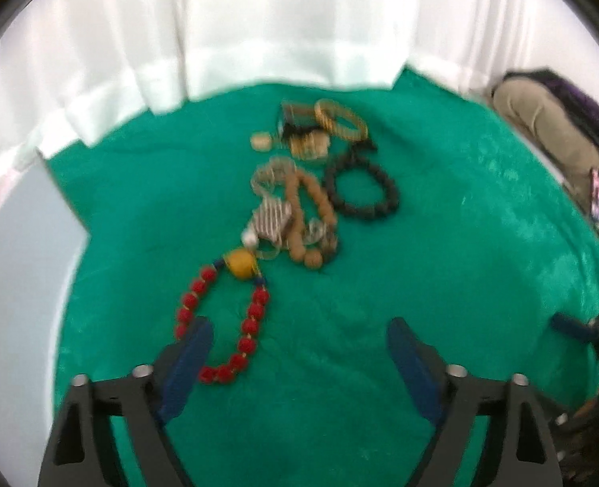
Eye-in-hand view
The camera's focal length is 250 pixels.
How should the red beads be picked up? Gently, without tugging the string
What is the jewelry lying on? A green cloth
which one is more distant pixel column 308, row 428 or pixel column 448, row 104 Pixel column 448, row 104
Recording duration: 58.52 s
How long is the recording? 58.52 s
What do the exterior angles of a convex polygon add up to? They add up to 360 degrees, taking one at each vertex.
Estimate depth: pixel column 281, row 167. 20.6 centimeters
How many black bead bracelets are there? There is one black bead bracelet.
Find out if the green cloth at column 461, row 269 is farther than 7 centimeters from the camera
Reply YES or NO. YES
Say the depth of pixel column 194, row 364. 8.1 centimeters
